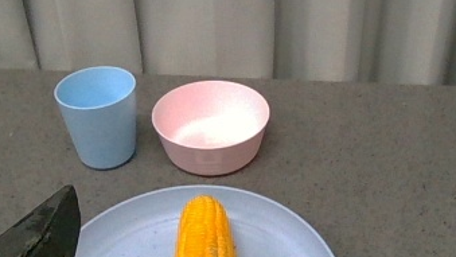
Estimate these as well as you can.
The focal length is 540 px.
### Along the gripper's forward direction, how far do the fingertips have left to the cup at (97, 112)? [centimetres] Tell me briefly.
34.1cm ahead.

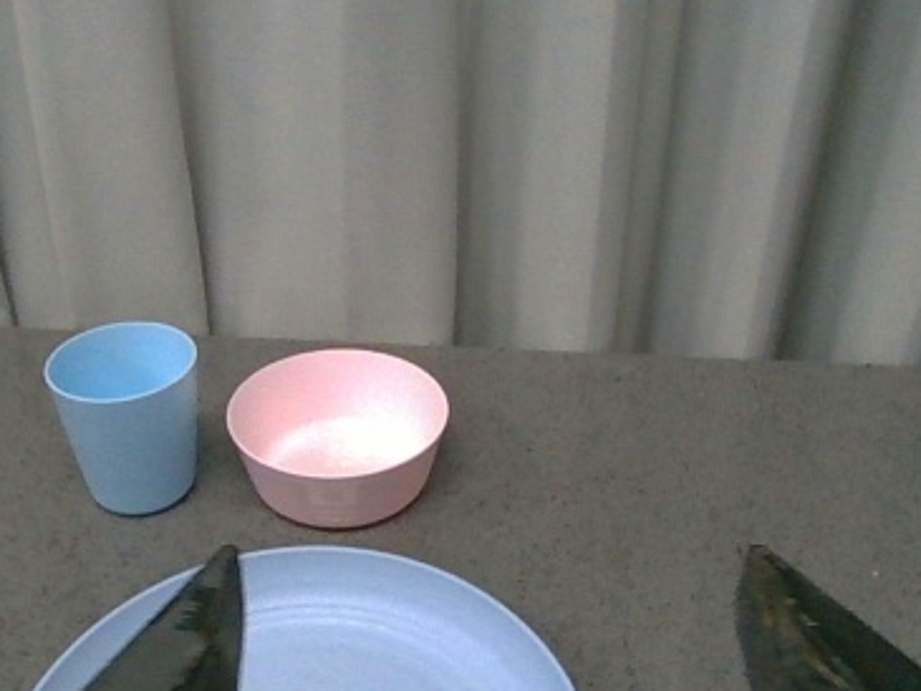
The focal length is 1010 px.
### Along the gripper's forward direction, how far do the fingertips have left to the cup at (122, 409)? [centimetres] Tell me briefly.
33.8cm ahead.

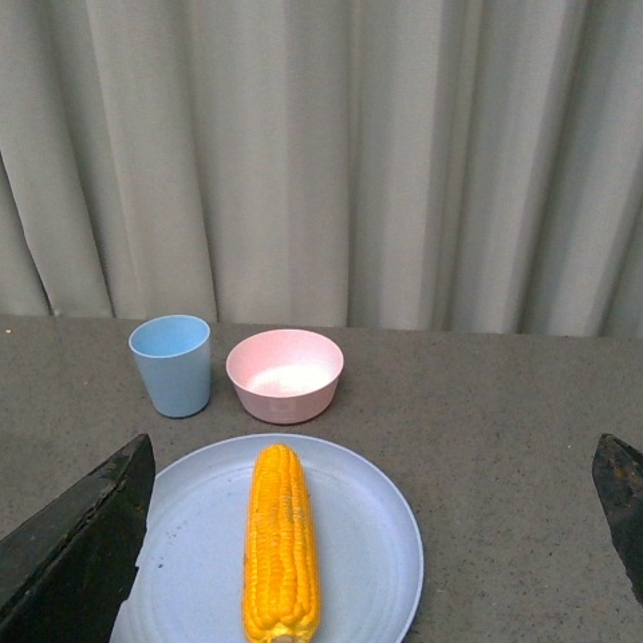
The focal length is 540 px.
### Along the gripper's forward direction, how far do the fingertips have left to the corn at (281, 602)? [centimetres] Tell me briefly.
11.7cm ahead.

